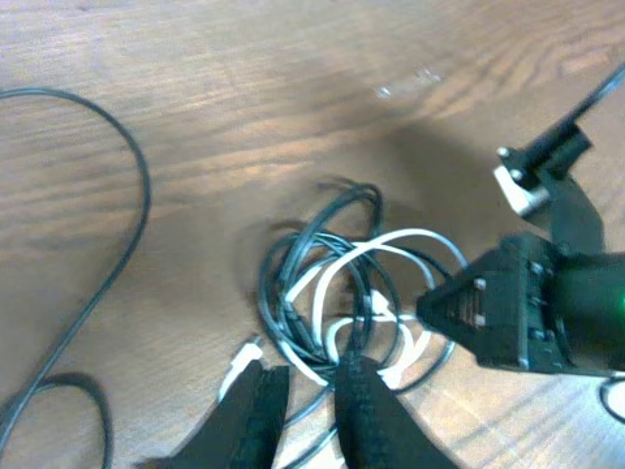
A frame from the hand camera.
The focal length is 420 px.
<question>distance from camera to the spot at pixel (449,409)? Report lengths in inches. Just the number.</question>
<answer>12.1</answer>
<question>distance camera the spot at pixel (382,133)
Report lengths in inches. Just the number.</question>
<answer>15.2</answer>
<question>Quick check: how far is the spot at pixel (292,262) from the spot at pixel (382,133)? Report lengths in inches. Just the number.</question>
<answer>6.3</answer>
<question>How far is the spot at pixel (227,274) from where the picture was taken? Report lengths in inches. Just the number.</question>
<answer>11.6</answer>
